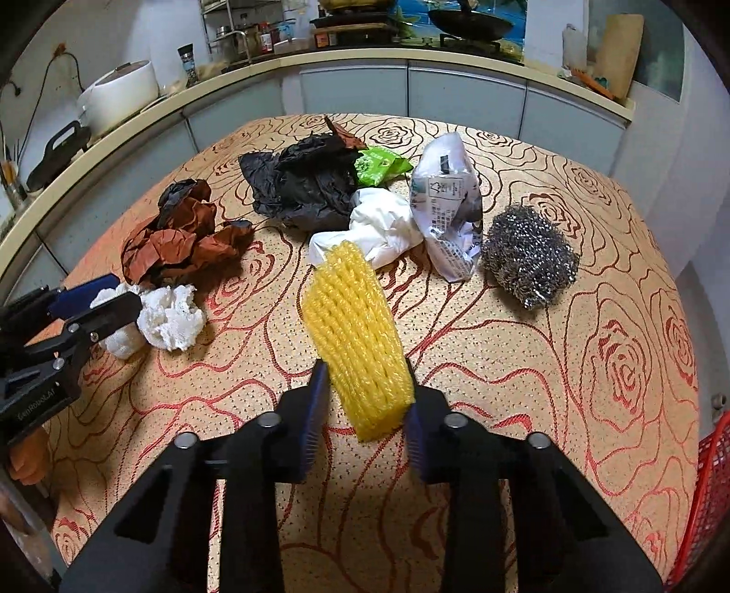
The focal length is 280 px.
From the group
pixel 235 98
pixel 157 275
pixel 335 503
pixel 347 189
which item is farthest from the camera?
pixel 235 98

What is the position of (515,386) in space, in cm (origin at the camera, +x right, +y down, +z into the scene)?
(7.4, 4.2, 11.7)

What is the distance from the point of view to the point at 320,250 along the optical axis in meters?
0.150

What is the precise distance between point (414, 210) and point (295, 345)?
9.0 centimetres

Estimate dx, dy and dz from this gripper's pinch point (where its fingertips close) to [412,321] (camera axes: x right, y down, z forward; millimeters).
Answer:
(24, -25, 15)

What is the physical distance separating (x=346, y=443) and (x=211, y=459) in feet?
0.197

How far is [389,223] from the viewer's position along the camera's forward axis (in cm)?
15.0

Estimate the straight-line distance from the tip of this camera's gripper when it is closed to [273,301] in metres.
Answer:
0.070

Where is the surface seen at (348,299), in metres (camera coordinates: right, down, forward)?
(-0.006, 0.000, 0.117)

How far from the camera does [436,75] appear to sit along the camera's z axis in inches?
23.87

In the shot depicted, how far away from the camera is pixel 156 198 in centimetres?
27.7

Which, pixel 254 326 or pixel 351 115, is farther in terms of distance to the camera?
pixel 351 115

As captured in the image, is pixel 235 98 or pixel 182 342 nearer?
pixel 182 342

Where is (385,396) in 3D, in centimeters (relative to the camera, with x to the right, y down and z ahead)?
(0.8, 3.6, 9.9)

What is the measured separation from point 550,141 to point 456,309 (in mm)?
882

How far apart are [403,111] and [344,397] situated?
90.0 cm

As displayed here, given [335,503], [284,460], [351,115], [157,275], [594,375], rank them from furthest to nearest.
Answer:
[351,115] > [157,275] > [594,375] > [335,503] > [284,460]

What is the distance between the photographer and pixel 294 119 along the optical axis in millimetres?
383

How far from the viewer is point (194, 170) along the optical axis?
12.09 inches

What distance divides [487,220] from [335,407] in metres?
0.168

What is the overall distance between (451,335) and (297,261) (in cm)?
10.5

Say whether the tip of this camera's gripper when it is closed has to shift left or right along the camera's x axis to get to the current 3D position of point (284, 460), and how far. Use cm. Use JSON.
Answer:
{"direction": "left", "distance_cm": 2.3}

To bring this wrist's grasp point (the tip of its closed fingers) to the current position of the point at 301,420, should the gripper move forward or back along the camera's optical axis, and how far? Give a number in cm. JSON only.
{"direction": "back", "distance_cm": 4.5}

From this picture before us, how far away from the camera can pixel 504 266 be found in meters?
0.132

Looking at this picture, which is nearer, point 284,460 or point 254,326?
point 284,460

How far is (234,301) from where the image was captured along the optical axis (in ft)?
0.527

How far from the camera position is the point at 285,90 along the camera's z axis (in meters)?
0.754
